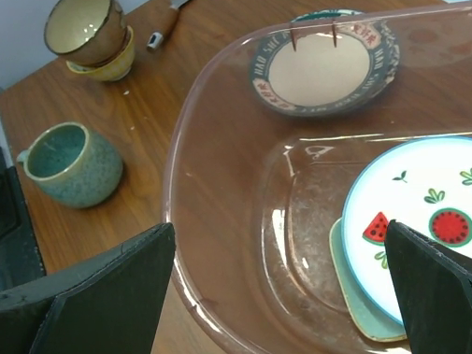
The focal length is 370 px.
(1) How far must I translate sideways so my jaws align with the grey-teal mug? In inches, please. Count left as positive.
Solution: 9.9
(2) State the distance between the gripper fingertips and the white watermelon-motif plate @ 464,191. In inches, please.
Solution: 11.3
